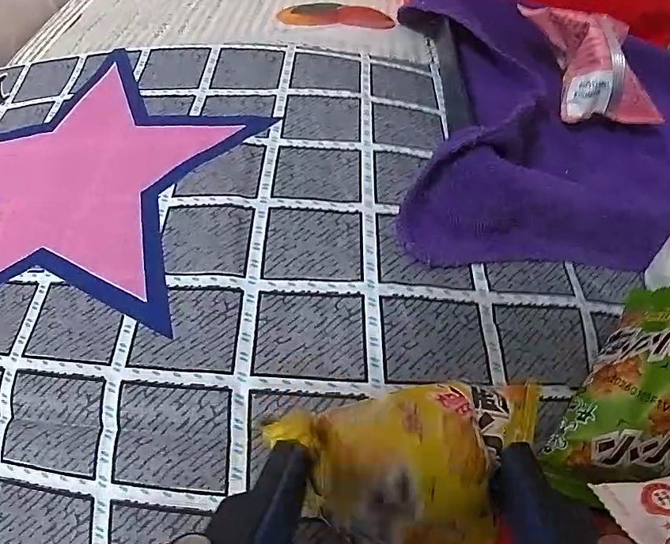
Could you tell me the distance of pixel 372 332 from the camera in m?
0.16

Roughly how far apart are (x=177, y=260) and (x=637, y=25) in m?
0.37

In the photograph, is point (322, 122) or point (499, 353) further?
point (322, 122)

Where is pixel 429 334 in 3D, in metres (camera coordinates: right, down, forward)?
(0.032, 0.021, 0.164)

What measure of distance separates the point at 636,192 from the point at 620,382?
0.455 ft

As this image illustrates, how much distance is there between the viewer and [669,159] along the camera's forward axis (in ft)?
0.80

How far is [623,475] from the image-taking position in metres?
0.12

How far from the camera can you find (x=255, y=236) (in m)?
0.18

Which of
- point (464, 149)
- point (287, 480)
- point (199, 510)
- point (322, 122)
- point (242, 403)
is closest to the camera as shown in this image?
point (287, 480)

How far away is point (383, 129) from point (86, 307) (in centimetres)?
15.3

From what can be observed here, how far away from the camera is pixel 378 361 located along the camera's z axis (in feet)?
0.51

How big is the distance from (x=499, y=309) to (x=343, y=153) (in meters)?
0.10

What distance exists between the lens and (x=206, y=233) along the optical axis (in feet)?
0.60

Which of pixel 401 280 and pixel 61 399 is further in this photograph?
pixel 401 280

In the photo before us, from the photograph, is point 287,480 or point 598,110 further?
point 598,110

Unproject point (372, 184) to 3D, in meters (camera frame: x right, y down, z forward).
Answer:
(0.016, -0.037, 0.205)

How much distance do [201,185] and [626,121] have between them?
0.23 m

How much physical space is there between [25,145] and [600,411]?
0.28 m

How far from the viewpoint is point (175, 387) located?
0.15 meters

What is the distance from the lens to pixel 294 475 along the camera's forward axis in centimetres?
10.0

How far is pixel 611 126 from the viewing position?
252 millimetres

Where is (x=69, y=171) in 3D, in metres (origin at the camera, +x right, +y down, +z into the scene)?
(-0.126, -0.050, 0.202)

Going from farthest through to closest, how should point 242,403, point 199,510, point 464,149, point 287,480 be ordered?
point 464,149, point 242,403, point 199,510, point 287,480
